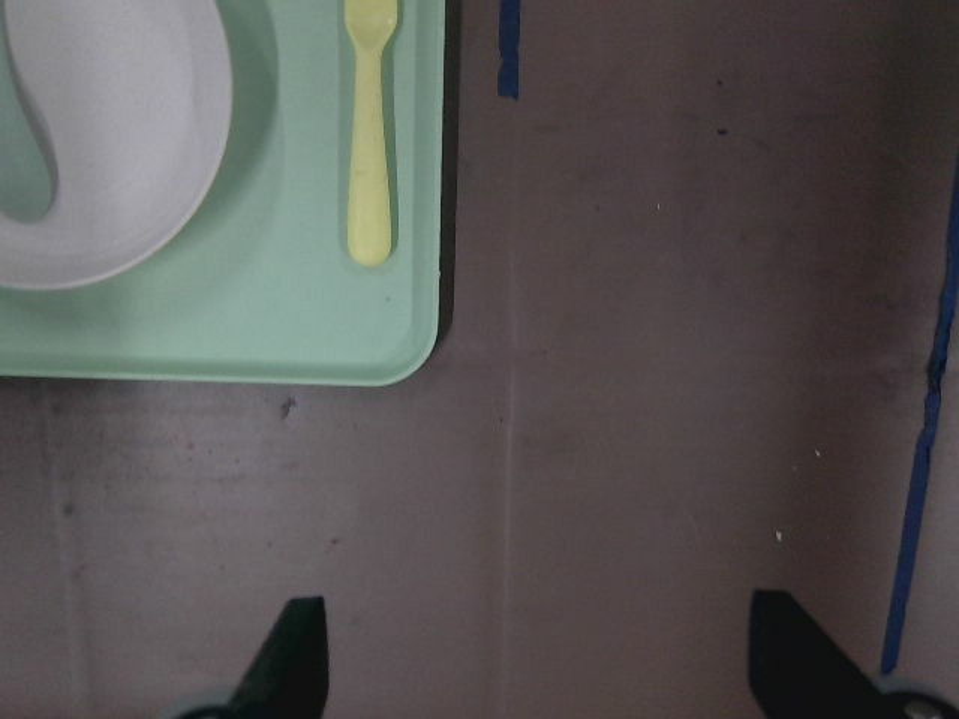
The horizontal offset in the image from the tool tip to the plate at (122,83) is 7 inches to the left.
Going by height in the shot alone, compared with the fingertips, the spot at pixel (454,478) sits higher.
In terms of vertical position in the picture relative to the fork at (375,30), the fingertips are further down.
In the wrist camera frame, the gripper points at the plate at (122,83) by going up.
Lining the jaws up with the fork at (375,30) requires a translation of 3 inches to the left and 8 inches up.
